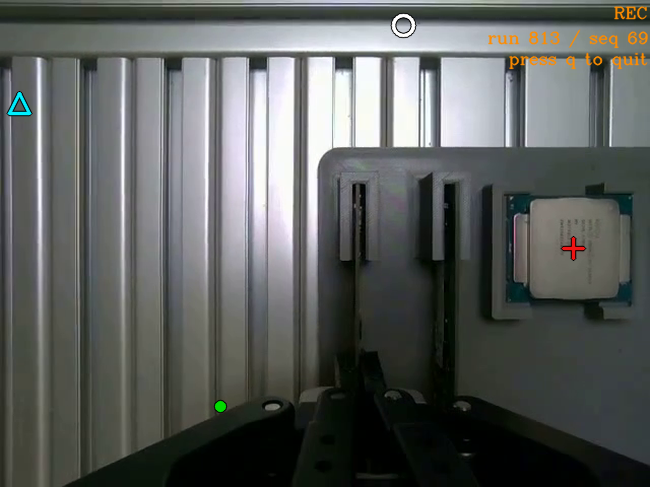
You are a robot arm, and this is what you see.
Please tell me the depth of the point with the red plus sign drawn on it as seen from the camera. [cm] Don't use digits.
seventeen centimetres

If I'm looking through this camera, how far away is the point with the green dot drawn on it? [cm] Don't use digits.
nineteen centimetres

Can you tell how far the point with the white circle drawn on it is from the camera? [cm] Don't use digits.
nineteen centimetres

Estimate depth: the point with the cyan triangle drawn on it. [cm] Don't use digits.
nineteen centimetres

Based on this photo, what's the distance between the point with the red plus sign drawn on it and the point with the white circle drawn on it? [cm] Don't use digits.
thirteen centimetres

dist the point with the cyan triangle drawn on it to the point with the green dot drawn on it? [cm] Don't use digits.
seventeen centimetres

